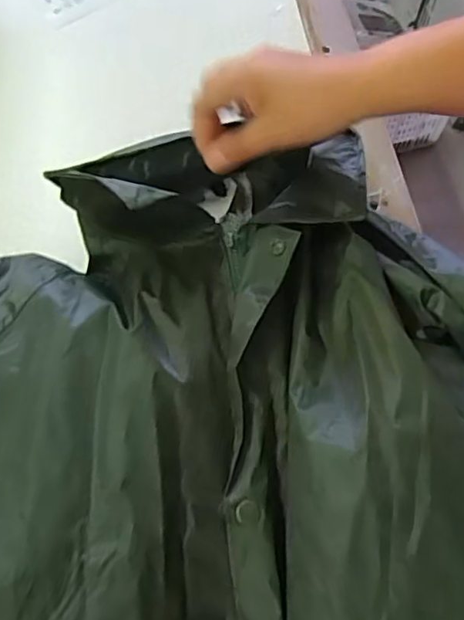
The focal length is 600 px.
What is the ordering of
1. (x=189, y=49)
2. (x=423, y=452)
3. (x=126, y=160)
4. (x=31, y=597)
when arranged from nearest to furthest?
1. (x=31, y=597)
2. (x=423, y=452)
3. (x=126, y=160)
4. (x=189, y=49)

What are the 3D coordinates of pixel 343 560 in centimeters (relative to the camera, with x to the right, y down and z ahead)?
(6.2, 13.6, 34.7)

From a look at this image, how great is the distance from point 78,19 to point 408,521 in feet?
1.876

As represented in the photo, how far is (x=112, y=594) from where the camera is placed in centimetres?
33.2

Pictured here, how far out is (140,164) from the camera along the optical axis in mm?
453

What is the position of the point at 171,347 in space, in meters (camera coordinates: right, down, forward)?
(-0.038, 0.022, 0.387)

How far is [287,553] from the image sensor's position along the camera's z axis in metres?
0.371

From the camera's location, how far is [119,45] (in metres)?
0.612

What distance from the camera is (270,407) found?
40.2 cm

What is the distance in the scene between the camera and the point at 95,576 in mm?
337

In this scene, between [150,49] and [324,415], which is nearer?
[324,415]

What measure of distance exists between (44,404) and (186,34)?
42.6 cm

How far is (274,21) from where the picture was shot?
23.75 inches

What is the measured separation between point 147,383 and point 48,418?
5.9 centimetres

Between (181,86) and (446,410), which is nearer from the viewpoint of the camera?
(446,410)

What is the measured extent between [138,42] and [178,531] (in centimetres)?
48.1

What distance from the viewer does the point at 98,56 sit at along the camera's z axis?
0.614 meters

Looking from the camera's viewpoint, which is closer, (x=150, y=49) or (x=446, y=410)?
(x=446, y=410)

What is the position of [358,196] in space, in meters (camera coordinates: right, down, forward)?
(0.089, -0.080, 0.411)

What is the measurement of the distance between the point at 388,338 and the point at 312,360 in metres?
0.052

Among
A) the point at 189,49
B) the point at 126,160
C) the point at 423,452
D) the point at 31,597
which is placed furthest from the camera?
the point at 189,49

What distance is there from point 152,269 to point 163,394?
10.7cm

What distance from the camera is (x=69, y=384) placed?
0.374 metres
